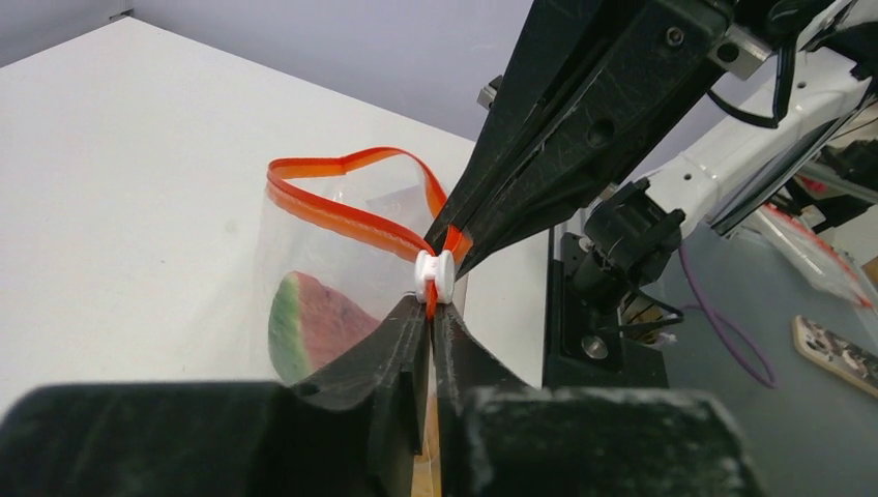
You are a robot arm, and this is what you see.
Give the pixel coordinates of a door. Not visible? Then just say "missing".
missing
